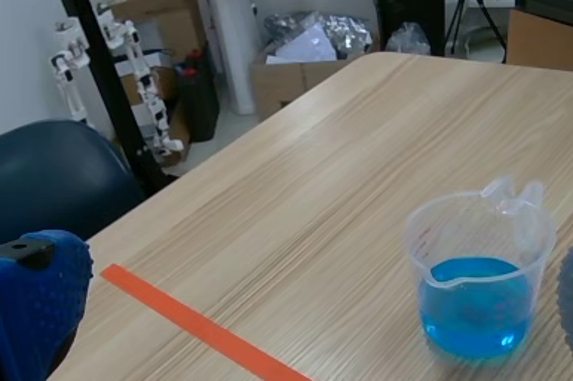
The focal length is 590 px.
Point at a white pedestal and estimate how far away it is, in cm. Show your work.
Position in the image: (236, 22)
Endpoints: (220, 42), (259, 34)
Apparent size = √((259 − 220)² + (42 − 34)²) = 40 px
Physical size ≈ 17.1 cm
Distance from the camera = focal length × physical size ÷ apparent size = 590 × 17.1 ÷ 40 = 252.2 cm
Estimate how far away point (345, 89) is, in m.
0.779
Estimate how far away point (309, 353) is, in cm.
43.5
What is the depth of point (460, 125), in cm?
64.6
